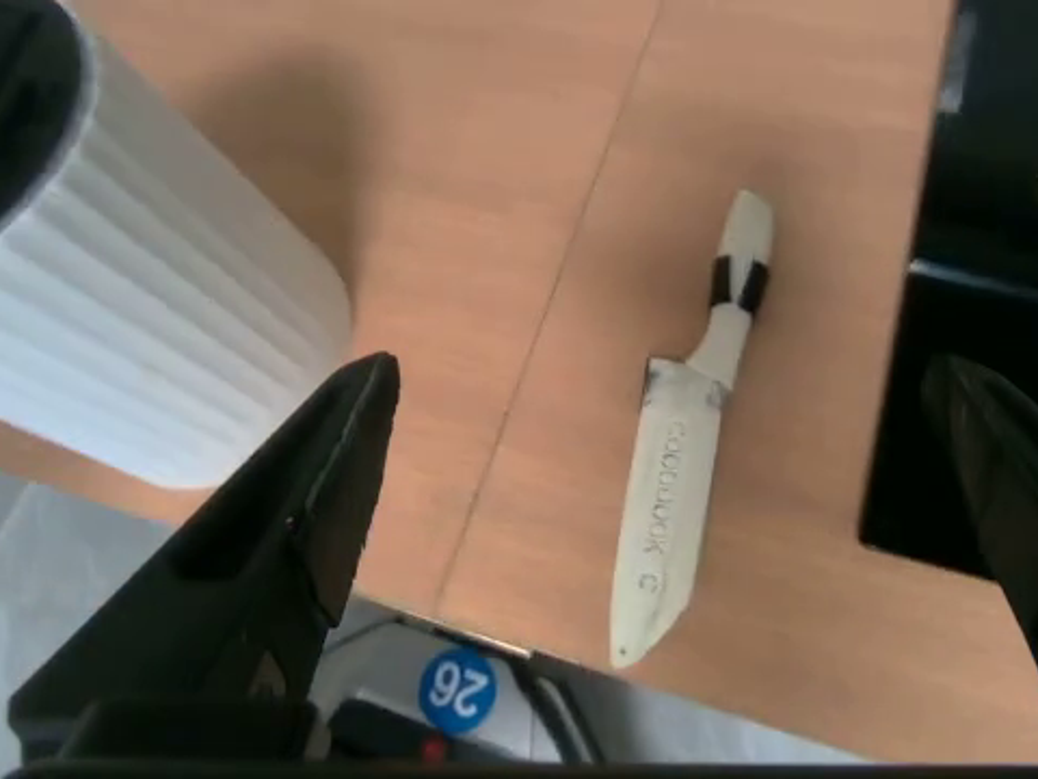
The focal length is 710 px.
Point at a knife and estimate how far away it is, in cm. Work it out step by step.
Pixel: (686, 386)
Edge pixels: (624, 664), (738, 193)
Apparent size = sqrt((738 - 624)**2 + (664 - 193)**2) = 485 px
Physical size ~ 29.0 cm
Distance = focal length * physical size / apparent size = 710 * 29.0 / 485 = 42.5 cm
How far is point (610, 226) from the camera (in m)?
0.47
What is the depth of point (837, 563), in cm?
37.4
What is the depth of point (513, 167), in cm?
49.1
